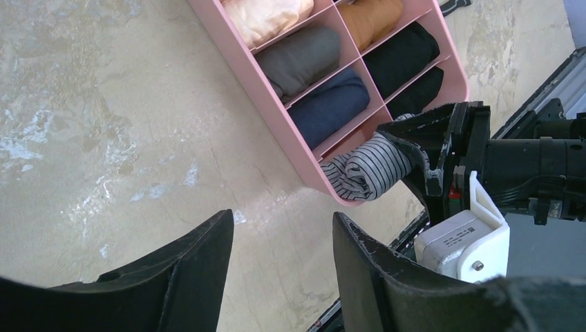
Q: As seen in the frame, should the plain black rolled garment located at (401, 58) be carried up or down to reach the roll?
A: Down.
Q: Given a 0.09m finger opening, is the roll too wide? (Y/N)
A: N.
